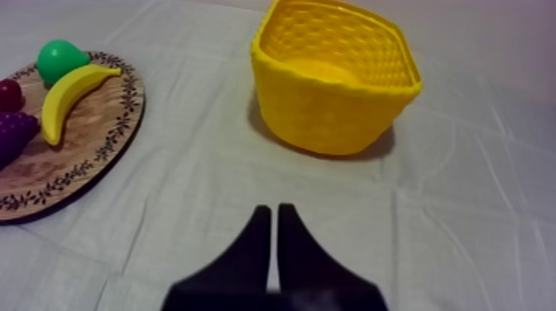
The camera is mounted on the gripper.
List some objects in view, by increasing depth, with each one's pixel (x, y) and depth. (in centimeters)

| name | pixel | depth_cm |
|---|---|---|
| yellow toy banana | [65, 93] | 32.0 |
| round wooden tray | [102, 125] | 33.0 |
| green toy pear | [56, 59] | 33.9 |
| yellow basket | [331, 77] | 46.6 |

